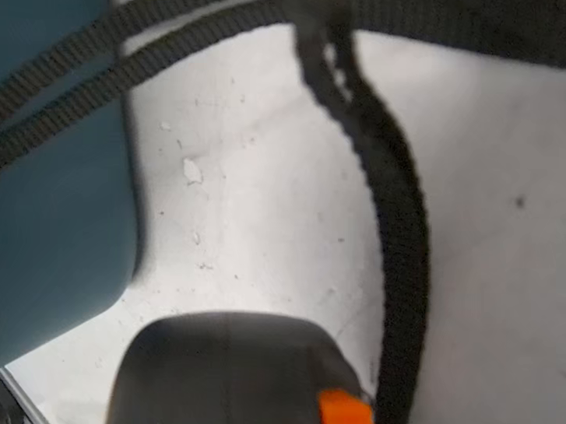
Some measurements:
Depth reading at point [10, 28]? -> approximately 12.0 cm
Please verify whether the lens is less than 7 cm from point [322, 238]. True or false? -> false
Of point [20, 162] and point [301, 57], which has the smaller depth? -> point [301, 57]
So how far is point [418, 296] from point [301, 57]? -> approximately 4.7 cm
For this image, determine the depth of point [418, 296]. -> approximately 9.8 cm
Tell me the distance from the camera to point [213, 137]. -> approximately 13.2 cm
